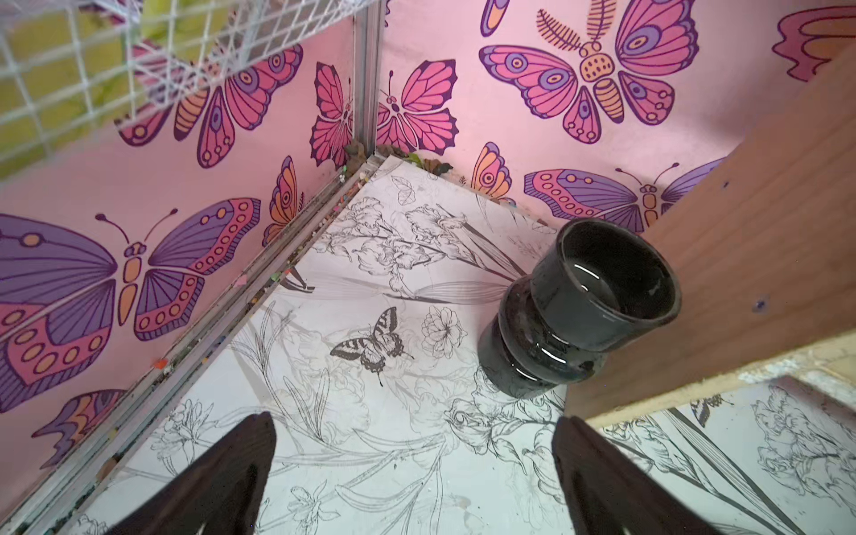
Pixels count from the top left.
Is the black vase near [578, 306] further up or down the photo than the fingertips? Up
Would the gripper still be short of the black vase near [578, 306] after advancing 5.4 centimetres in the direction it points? Yep
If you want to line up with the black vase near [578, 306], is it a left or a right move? Right
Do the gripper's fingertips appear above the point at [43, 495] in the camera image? Yep
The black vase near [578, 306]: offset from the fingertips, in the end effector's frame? 11.3 centimetres right, 3.1 centimetres down, 10.9 centimetres forward
